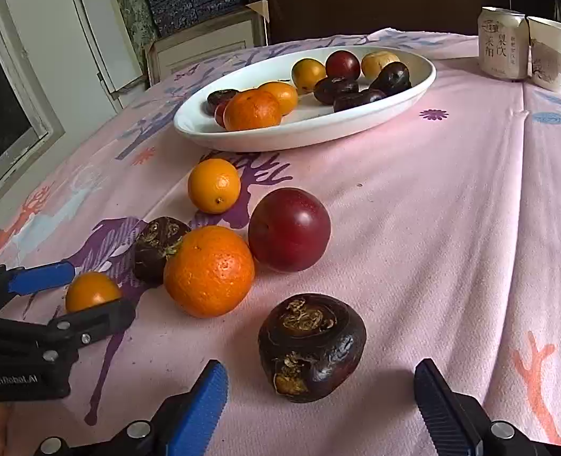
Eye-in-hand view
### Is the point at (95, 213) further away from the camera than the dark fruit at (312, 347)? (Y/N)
Y

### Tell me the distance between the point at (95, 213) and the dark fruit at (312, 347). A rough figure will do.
Around 276 millimeters

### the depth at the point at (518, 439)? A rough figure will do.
Around 50 millimeters

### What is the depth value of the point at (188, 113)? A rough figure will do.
Around 323 millimeters

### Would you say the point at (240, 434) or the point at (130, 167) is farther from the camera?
The point at (130, 167)

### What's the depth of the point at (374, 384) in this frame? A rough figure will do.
Around 110 millimeters

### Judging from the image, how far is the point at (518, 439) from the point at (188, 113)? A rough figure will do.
Around 356 millimeters

